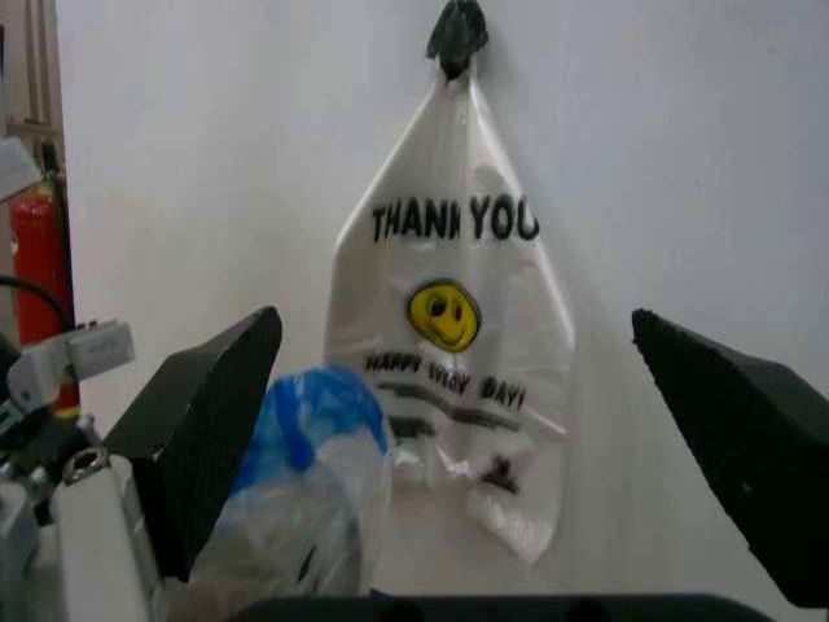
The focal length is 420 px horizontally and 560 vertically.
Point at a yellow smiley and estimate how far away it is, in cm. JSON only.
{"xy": [444, 314], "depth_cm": 51.2}
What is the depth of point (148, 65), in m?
0.689
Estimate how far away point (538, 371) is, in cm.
42.5
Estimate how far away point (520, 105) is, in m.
0.460
